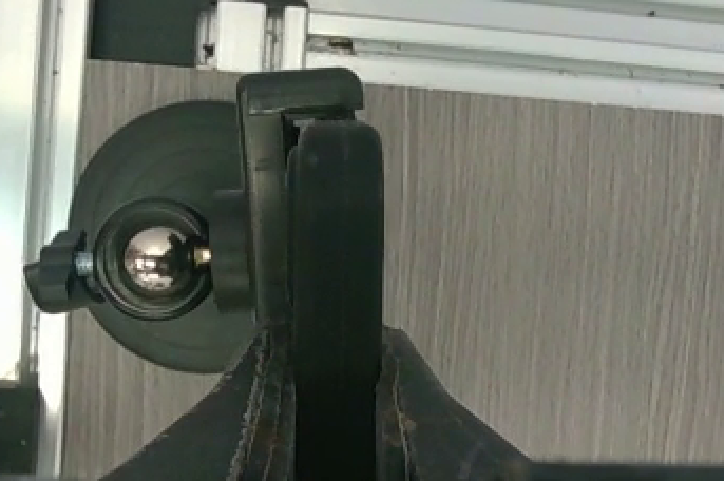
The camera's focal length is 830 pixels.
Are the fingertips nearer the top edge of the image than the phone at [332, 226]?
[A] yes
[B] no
[B]

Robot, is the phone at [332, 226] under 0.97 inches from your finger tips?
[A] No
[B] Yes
[A]

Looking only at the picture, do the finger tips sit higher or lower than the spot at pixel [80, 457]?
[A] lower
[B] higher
[B]

